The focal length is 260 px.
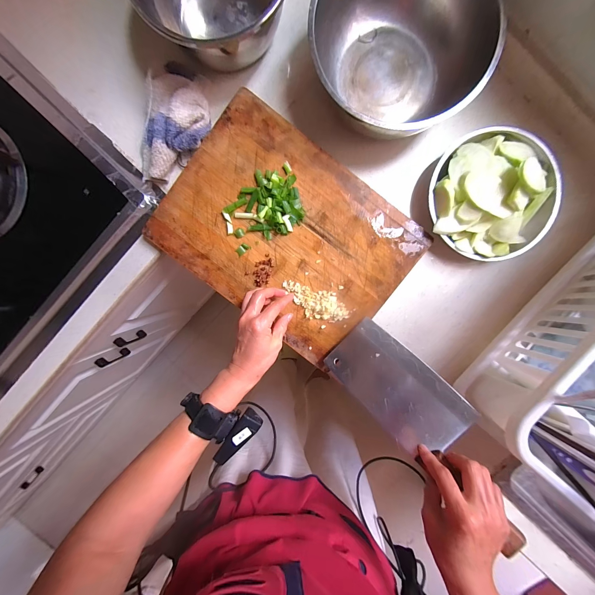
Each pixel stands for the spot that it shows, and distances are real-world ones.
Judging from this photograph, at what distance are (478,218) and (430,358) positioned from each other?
0.745 ft

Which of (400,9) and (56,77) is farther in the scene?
(56,77)

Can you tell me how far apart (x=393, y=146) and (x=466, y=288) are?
0.26m

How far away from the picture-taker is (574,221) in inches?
16.74

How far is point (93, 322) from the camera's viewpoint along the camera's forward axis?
0.45 meters

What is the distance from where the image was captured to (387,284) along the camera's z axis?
0.41 metres

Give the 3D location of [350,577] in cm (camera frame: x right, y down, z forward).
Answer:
(5.3, 27.9, 25.7)

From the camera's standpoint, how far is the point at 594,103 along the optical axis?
36.3 centimetres

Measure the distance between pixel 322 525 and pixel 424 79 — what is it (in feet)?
2.15

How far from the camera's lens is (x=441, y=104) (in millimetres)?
396

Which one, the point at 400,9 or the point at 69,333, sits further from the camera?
the point at 69,333

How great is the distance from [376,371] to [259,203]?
31.0cm

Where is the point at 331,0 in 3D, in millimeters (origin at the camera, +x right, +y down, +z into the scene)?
(44, -389, 337)

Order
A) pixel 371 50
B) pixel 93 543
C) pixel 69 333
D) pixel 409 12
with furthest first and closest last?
pixel 69 333 → pixel 371 50 → pixel 409 12 → pixel 93 543

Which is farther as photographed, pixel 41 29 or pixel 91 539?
pixel 41 29

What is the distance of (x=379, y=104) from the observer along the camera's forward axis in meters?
0.41

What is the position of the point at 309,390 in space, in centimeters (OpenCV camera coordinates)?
(5.1, 38.4, 106.7)

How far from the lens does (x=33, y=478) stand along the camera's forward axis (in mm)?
879

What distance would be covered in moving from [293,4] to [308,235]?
13.16 inches

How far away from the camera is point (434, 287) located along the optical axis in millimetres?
431

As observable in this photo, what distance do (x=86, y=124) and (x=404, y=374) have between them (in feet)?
2.07

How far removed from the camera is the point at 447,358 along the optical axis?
43.3cm

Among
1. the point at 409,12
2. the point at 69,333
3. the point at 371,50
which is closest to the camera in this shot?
the point at 409,12
